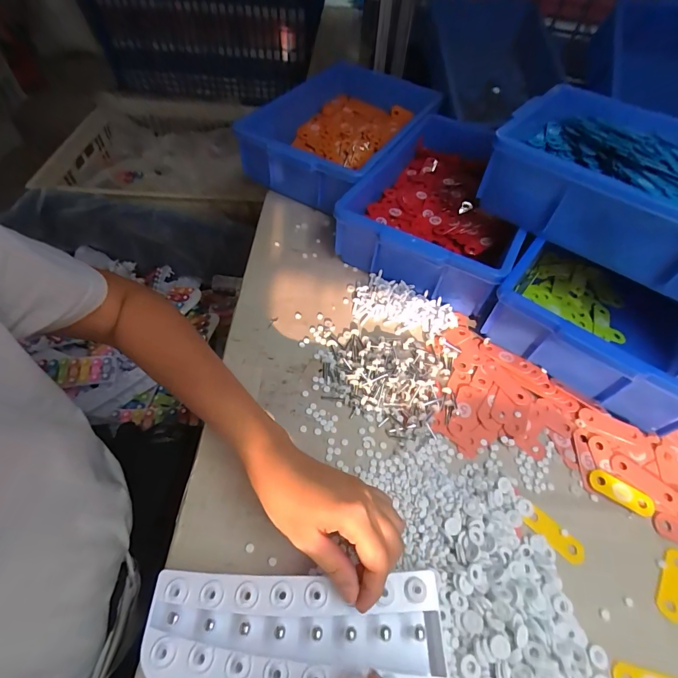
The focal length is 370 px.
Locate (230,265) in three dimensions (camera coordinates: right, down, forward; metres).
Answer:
(-0.316, -0.214, 1.085)

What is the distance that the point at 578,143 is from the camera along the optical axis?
21.01 inches

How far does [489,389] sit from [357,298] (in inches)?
8.26

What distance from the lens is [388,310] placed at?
0.51 metres

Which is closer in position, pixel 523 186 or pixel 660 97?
pixel 523 186

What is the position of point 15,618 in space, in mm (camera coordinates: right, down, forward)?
(-220, 190, 252)

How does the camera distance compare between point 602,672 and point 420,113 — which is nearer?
point 602,672

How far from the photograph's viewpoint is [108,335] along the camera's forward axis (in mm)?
382

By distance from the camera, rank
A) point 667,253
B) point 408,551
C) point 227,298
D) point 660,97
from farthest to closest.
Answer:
point 227,298 > point 660,97 > point 667,253 > point 408,551

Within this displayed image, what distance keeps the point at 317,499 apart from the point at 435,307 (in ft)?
1.06

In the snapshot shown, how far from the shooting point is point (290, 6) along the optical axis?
95.9cm

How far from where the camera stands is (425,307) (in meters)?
0.51

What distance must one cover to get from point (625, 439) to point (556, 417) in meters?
0.07

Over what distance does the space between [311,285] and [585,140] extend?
1.444 feet

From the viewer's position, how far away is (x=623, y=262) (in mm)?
444

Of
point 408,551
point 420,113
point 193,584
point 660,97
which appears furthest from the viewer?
point 660,97

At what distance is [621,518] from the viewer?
1.249 ft

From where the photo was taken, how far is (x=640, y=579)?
35.0cm

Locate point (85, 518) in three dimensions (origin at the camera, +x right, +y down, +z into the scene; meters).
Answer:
(-0.220, 0.155, 0.322)

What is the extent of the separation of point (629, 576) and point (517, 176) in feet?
1.44

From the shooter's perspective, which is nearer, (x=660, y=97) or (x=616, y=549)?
(x=616, y=549)

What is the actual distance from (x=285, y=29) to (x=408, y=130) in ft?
2.29

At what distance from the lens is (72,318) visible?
323 mm
